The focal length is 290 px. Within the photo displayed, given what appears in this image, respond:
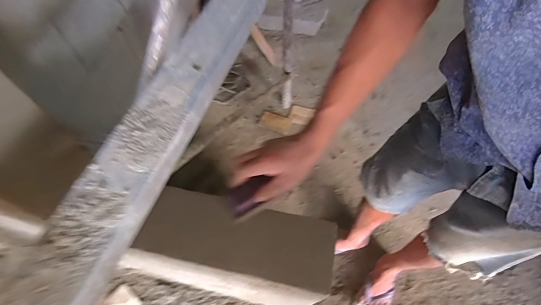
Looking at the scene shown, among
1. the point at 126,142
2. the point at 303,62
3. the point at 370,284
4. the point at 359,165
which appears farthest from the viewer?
the point at 303,62

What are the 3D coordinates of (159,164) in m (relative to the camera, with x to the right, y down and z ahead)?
(-0.126, 0.014, 0.336)

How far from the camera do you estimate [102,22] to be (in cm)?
104.5

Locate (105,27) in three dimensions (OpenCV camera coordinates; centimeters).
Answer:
(-59.2, -44.8, 105.8)

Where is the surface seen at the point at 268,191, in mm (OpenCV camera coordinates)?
(-3, 62, 475)

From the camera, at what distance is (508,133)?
336 mm

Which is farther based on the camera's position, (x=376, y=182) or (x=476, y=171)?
(x=376, y=182)

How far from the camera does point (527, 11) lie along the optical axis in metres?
0.23

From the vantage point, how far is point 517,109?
0.986 feet

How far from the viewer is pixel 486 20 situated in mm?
251

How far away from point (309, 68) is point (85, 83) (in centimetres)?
112.6

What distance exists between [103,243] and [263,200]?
0.24m

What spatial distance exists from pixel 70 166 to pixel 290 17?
0.95 meters

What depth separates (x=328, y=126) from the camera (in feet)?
1.49

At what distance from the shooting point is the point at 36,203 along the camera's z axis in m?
0.46

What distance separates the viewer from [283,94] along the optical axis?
5.194ft

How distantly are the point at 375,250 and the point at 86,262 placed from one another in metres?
1.13

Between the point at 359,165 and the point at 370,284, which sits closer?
the point at 370,284

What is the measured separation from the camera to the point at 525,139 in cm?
33.0

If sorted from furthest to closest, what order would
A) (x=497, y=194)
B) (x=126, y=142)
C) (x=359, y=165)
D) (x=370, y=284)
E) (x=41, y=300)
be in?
1. (x=359, y=165)
2. (x=370, y=284)
3. (x=497, y=194)
4. (x=126, y=142)
5. (x=41, y=300)

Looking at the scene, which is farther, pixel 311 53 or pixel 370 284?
pixel 311 53

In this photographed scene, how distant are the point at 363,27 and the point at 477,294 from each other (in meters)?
1.19

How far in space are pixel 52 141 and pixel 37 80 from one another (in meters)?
0.56
